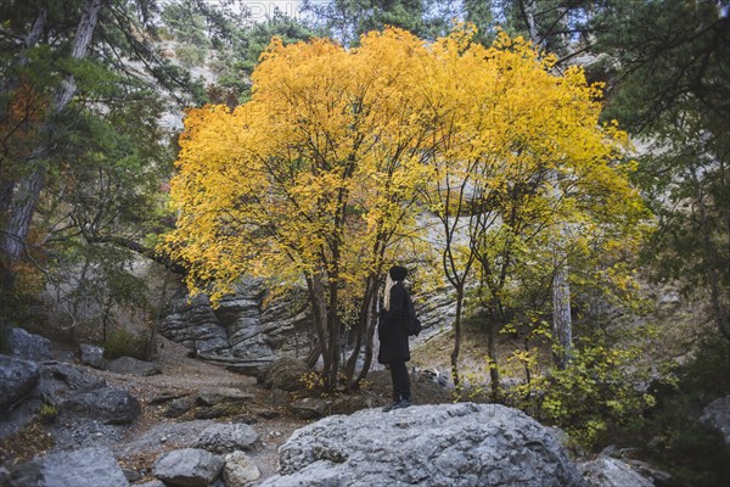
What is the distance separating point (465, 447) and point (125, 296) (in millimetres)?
11063

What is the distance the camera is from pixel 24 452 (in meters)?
5.93

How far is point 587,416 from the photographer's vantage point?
7.18 metres

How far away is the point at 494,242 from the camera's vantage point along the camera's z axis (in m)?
7.92

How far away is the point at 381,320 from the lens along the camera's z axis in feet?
20.3

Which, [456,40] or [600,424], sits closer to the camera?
[600,424]

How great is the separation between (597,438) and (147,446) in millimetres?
6935

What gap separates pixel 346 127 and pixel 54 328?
11.7 meters

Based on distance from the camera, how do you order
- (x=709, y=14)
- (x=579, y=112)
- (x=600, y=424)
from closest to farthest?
(x=709, y=14)
(x=600, y=424)
(x=579, y=112)

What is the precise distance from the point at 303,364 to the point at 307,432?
5.98 meters

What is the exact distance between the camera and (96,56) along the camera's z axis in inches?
548

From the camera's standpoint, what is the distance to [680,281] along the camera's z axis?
12336mm

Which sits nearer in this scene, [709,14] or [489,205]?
[709,14]

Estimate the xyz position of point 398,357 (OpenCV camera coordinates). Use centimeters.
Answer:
(43, 146, 596)

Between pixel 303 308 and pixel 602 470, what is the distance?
45.6 feet

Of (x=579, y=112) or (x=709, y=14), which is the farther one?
(x=579, y=112)

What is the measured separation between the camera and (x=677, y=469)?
16.1 ft

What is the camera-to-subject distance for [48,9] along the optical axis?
10.2 meters

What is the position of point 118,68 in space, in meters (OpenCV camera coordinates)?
(-7.60, -5.39, 14.30)

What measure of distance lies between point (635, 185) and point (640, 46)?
9.76 ft

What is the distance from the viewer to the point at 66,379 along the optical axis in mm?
8664

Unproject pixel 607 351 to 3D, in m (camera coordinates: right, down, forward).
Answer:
(3.98, 1.77, 7.61)

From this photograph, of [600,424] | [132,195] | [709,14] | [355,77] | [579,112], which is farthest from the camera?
[132,195]
